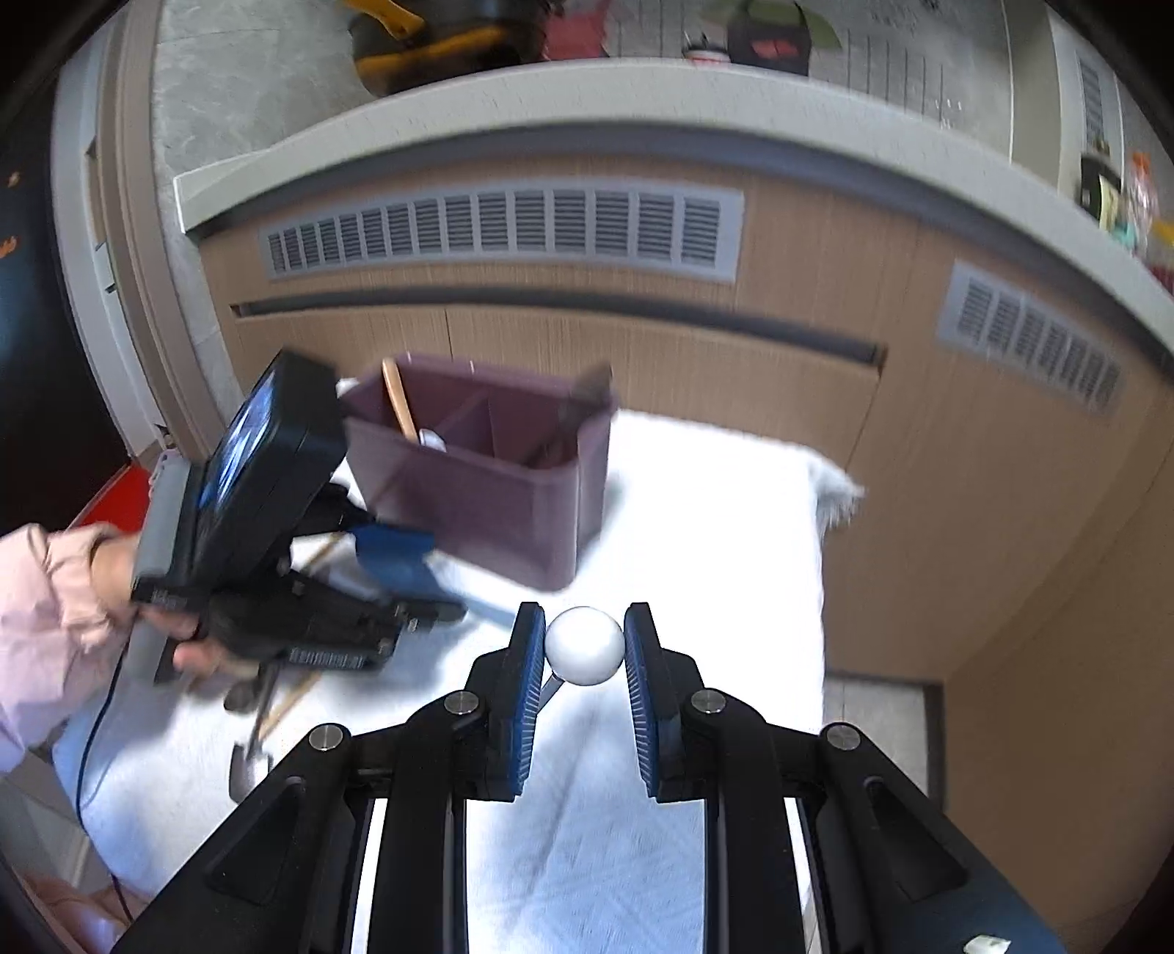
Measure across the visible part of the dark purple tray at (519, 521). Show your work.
Real size ≈ 13.2 cm
Edge pixels: (453, 555), (489, 364)
Size in the image = √((489 − 453)² + (555 − 364)²) = 194 px
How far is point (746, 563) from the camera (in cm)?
30.5
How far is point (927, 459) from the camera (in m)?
0.37
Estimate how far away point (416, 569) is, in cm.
28.1
